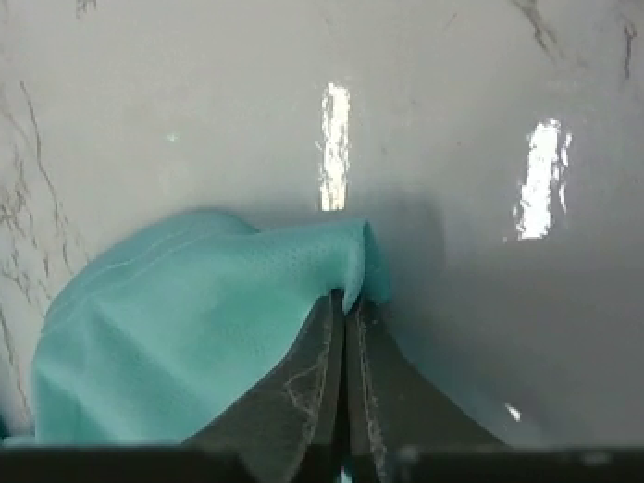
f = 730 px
How far away from the viewer does the spot at pixel (x=309, y=439) sit? Approximately 8.1 cm.
Let me know whether the spot at pixel (x=34, y=372) is farther from the camera than 30 cm. No.
So how far away from us is the spot at pixel (x=587, y=272) in this picture? Approximately 12.0 cm.
Would you say the spot at pixel (x=272, y=73) sits under 9 cm away from the camera? No.
How far are the spot at pixel (x=522, y=402) and the spot at pixel (x=195, y=91) from each other? Approximately 10.7 cm.
Depth to the spot at pixel (x=195, y=91), please. Approximately 18.1 cm.
